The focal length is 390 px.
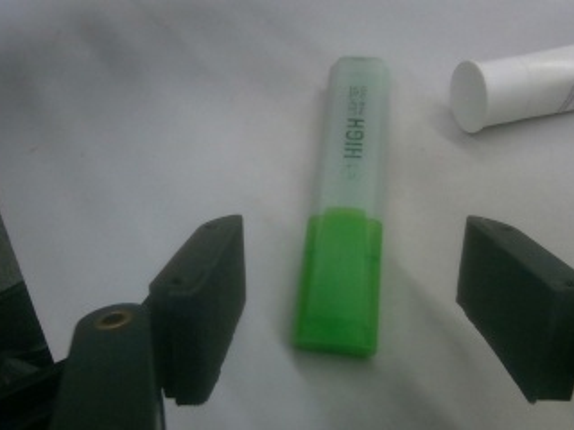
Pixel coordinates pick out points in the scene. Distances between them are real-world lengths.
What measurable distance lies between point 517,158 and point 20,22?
0.26 meters

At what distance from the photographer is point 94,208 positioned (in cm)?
15.1

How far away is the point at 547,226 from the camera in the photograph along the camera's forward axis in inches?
4.92

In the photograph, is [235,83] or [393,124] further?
[235,83]

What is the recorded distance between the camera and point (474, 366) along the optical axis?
106mm

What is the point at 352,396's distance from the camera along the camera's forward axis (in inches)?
4.17

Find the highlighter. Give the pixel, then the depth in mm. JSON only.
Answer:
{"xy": [350, 151], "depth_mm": 134}

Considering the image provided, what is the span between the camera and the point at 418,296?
118 mm

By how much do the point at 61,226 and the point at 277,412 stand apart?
10.3 centimetres

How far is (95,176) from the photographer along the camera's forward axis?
0.16 m

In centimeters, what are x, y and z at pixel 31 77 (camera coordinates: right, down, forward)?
(-12.3, -6.6, 19.7)

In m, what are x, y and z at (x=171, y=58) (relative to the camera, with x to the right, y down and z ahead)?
(-0.056, -0.077, 0.195)

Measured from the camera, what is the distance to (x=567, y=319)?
0.06 m

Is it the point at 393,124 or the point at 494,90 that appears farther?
the point at 393,124

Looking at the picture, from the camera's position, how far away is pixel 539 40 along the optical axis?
17.6cm

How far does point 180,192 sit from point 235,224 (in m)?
0.07

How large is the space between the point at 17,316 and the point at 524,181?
0.31 meters
